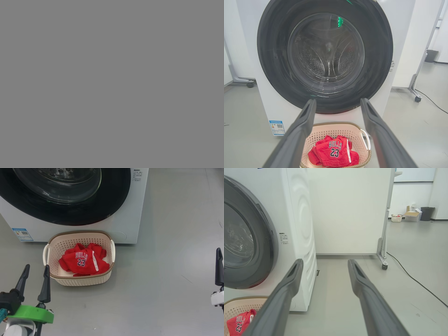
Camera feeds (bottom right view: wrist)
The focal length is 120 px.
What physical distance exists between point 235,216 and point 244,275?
9.12 inches

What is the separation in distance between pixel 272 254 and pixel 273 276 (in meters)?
0.13

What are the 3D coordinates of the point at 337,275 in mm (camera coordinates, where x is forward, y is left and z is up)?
(880, -4, -175)

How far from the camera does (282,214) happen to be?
35.1 centimetres

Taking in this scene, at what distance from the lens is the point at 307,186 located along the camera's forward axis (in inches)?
21.61

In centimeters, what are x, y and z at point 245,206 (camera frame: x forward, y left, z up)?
(31.3, 27.8, 13.9)

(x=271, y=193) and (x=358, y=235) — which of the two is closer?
(x=271, y=193)

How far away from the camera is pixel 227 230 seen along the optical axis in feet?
1.30

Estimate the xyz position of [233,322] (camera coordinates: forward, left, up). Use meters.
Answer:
(0.398, 0.407, -0.285)

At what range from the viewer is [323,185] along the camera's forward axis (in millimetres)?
745

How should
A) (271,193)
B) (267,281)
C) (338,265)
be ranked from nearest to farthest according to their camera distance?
(271,193) < (267,281) < (338,265)

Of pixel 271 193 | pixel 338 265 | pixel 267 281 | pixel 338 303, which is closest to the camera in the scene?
pixel 271 193

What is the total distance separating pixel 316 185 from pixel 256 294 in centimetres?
73.5

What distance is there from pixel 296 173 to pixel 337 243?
60.5 cm

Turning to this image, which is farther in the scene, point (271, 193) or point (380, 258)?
point (380, 258)

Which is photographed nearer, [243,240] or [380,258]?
[243,240]

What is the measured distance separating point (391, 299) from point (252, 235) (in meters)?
0.65

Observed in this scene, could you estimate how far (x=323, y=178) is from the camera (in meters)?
0.73

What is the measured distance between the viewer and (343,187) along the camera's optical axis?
0.74 meters

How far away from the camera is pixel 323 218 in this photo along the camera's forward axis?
83.6cm

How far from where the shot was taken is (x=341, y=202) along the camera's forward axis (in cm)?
77.9

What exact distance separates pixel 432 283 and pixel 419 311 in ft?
0.68

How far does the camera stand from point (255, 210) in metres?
0.31
